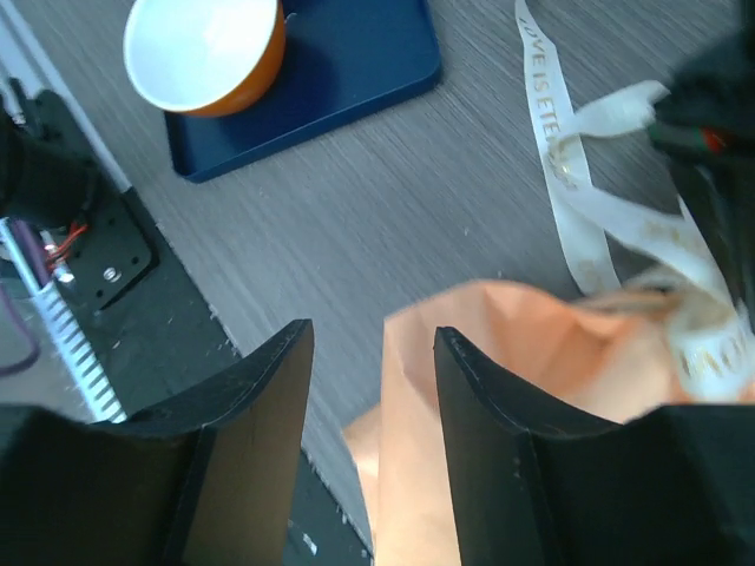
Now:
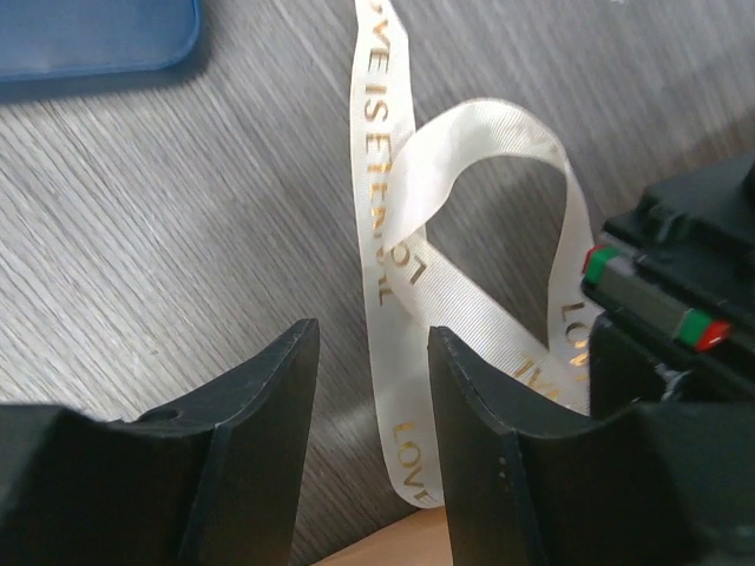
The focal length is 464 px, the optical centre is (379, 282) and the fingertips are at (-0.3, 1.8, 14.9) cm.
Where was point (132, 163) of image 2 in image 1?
[414, 132]
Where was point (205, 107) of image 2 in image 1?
[444, 99]
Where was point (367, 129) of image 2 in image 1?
[537, 96]
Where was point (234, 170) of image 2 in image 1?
[460, 125]
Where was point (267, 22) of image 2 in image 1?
[471, 56]
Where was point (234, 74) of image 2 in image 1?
[455, 81]
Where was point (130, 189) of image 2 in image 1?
[413, 143]
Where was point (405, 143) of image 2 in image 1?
[561, 101]
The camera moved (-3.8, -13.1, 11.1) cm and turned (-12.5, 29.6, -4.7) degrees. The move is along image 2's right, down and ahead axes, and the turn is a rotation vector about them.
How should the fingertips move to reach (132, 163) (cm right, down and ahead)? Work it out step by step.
Match in image 1: (414, 132)
Lens distortion: small
Without the rotation = (414, 132) rotated by (12.5, -29.6, 4.7) degrees = (169, -22)
Shift in y = -22 - 163 = -185 px
Pixels from centre = -22 - 282 = -304 px
Depth = (focal length * move down - pixels from centre * move ahead) / shift = (464 * (-13.1) - (-304) * 11.1) / (-185) = (-6078.4 - (-3374.4)) / (-185) = -2704 / (-185) = 14.6 cm
Right of the camera = (x - centre x) * depth / focal length = (132 - 379) * 14.6 / 464 = -7.8 cm
Down from the camera = (y - centre y) * depth / focal length = (163 - 282) * 14.6 / 464 = -3.7 cm
Offset = (right, down, depth) - fingertips = (-7.8, -3.7, 14.6) - (-0.3, 1.8, 14.9) = (-7.5, -5.5, -0.3) cm
Is that point where the fingertips would close? no
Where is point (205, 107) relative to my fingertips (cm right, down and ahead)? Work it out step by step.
Match in image 1: (444, 99)
Lens distortion: small
Without the rotation = (444, 99) rotated by (12.5, -29.6, 4.7) degrees = (210, -53)
Shift in y = -53 - 107 = -160 px
Pixels from centre = -53 - 282 = -335 px
Depth = (focal length * move down - pixels from centre * move ahead) / shift = (464 * (-13.1) - (-335) * 11.1) / (-160) = (-6078.4 - (-3718.5)) / (-160) = -2359.9 / (-160) = 14.7 cm
Right of the camera = (x - centre x) * depth / focal length = (205 - 379) * 14.7 / 464 = -5.5 cm
Down from the camera = (y - centre y) * depth / focal length = (107 - 282) * 14.7 / 464 = -5.5 cm
Offset = (right, down, depth) - fingertips = (-5.5, -5.5, 14.7) - (-0.3, 1.8, 14.9) = (-5.2, -7.3, -0.2) cm
Is that point where the fingertips would close? no
